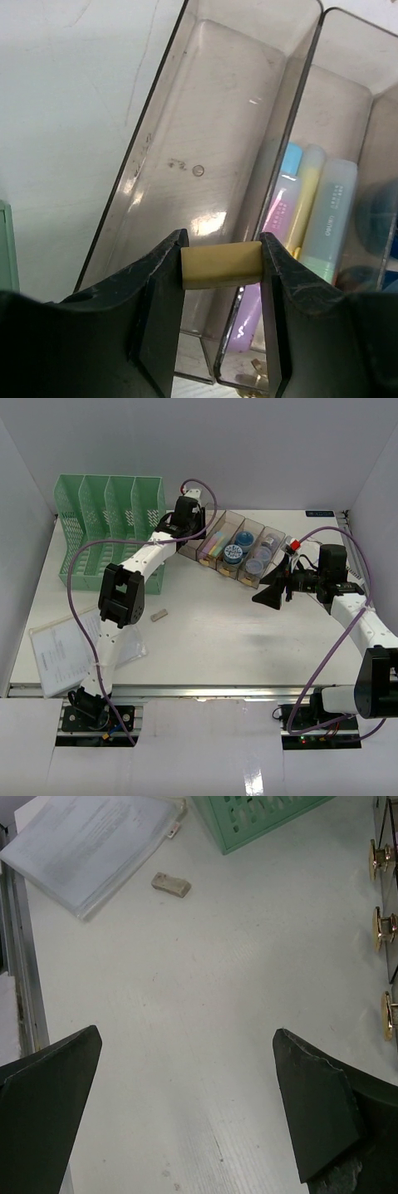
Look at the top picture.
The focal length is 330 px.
How far does the small tan eraser at (x=221, y=265) sit from the gripper fingertips (cm)? No need to be exact.
Answer: 3cm
